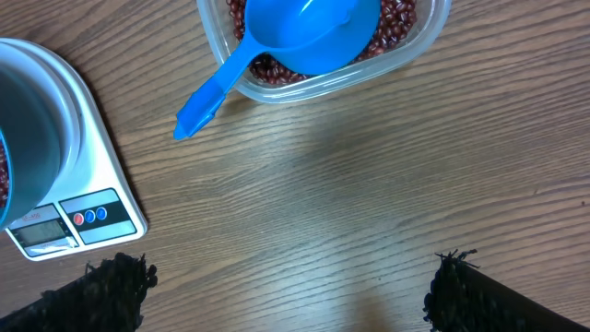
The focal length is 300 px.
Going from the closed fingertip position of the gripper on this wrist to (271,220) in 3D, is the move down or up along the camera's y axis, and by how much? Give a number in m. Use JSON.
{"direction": "down", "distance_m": 0.023}

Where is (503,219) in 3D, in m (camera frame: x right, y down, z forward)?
(0.203, 0.052, 0.285)

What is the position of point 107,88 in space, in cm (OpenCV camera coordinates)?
(-18.4, -7.5, 29.5)

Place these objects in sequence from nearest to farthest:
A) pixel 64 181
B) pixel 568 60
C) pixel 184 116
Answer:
1. pixel 184 116
2. pixel 568 60
3. pixel 64 181

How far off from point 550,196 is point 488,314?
28.1cm

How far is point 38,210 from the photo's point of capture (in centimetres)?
31.3

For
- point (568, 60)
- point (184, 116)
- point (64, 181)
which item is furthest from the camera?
point (64, 181)

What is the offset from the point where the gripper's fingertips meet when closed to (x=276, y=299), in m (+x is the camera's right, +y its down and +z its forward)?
(-0.018, 0.114, 0.236)

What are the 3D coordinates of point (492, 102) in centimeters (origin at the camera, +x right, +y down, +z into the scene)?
(17.7, -5.5, 26.2)

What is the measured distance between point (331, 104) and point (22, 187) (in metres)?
0.257

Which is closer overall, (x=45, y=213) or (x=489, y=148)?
(x=489, y=148)

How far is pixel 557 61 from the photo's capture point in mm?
249

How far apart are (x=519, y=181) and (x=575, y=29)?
0.132 metres

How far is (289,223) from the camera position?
30.8cm

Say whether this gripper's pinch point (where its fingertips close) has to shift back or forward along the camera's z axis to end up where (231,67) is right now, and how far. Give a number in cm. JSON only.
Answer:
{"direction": "forward", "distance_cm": 10.3}

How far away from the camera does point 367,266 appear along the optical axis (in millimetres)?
310

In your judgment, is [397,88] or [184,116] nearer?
[184,116]

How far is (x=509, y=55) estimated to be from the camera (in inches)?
9.93

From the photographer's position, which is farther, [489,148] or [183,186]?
[183,186]

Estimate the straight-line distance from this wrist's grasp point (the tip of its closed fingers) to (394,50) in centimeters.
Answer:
16.9

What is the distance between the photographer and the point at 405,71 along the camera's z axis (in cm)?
26.4

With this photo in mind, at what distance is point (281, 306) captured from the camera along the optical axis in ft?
1.090

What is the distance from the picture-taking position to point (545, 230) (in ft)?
0.927

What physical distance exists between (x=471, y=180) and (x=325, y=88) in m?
0.175

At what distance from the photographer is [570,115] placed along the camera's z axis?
0.258 metres

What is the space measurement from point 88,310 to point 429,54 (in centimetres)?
28.4

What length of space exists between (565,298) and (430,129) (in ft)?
0.724
